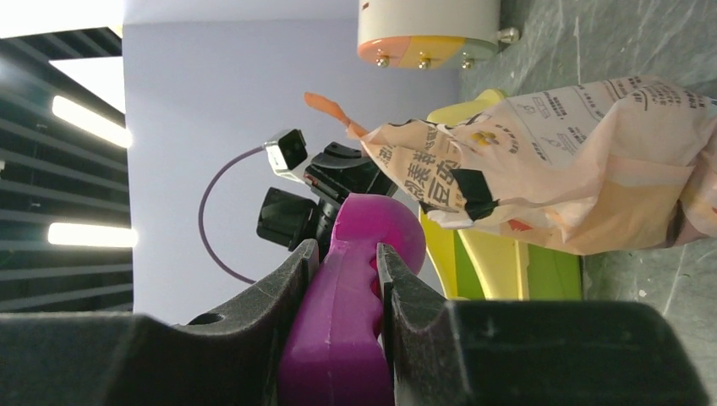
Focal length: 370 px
Input: Relative to the camera, is the surface at (615,280) farther off than the surface at (90,251)? Answer in JSON.
Output: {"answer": false}
Input: distance from the surface at (117,93) to the surface at (81,254)? Answer in meters. Answer in JSON.
Output: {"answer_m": 1.74}
Input: Find the distance between the surface at (641,274) and the camera. Answer in meters. Answer in JSON.
Output: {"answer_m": 0.32}
Input: Is the surface at (81,254) further back in the scene than the surface at (117,93)? Answer in JSON.
Output: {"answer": true}
Input: 0.23 m: is the surface at (558,75) farther than that from the camera? Answer in JSON.
Output: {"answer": true}
Input: distance from camera to the surface at (75,167)? Answer in meters. Answer in JSON.
Output: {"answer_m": 2.33}
Input: What's the length of the vector from the surface at (641,274) to the surface at (558,75)? Answer in meters. Answer in JSON.
Output: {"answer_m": 0.26}
